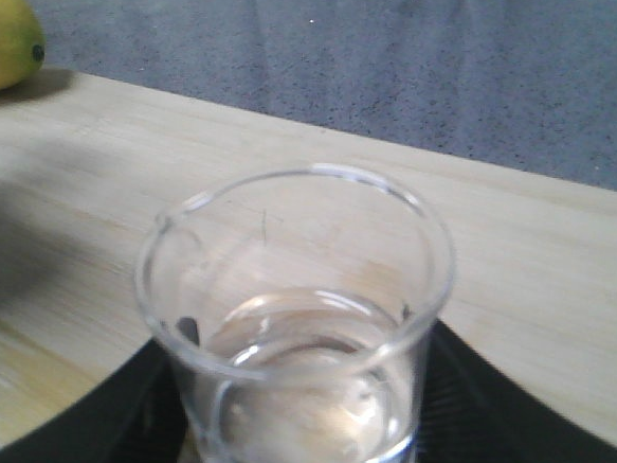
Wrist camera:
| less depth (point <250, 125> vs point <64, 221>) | point <64, 221> |
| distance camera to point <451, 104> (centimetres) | 28.6 |
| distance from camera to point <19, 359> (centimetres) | 14.1 |
